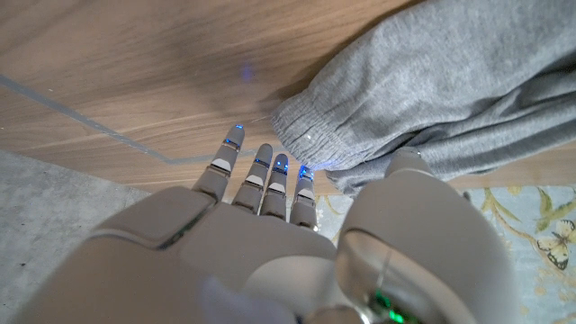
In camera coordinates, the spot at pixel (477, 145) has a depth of 16 cm.
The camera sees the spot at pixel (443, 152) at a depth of 17 cm.
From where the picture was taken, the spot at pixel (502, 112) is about 15 cm away.
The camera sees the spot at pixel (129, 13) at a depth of 12 cm.
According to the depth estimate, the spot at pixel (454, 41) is 12 cm from the camera.
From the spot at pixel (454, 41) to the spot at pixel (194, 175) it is 40 cm.
